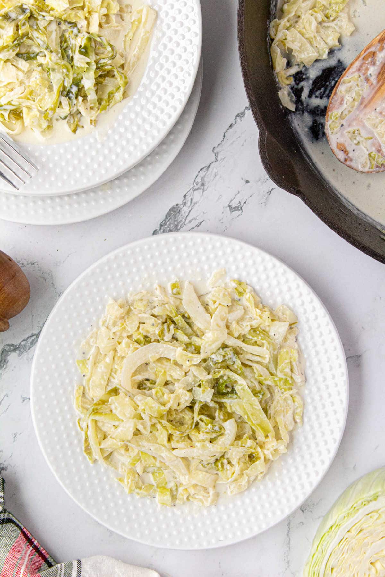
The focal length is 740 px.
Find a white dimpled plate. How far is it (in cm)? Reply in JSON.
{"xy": [278, 477], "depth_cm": 54.4}
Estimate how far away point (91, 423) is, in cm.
54.8
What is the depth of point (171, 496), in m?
0.55
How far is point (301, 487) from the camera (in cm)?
54.1
